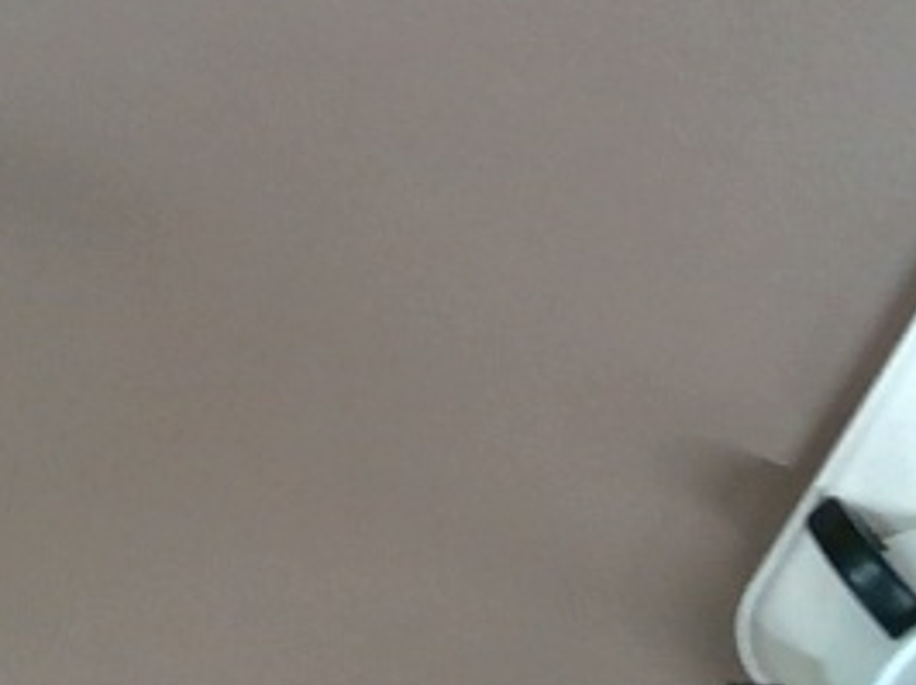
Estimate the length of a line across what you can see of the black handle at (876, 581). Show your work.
Real span ~ 5.3 cm
Opposite edges: (818, 504), (911, 627)
Apparent span = sqrt((911 - 818)**2 + (627 - 504)**2) = 154 px
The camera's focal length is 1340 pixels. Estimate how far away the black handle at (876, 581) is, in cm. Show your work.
Depth = focal length * real span / apparent span = 1340 * 5.3 / 154 = 46.1 cm
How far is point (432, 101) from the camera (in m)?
0.490
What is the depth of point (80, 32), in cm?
49.8
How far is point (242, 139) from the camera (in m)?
0.499
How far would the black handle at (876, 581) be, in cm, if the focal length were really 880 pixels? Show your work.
Depth = focal length * real span / apparent span = 880 * 5.3 / 154 = 30.3 cm
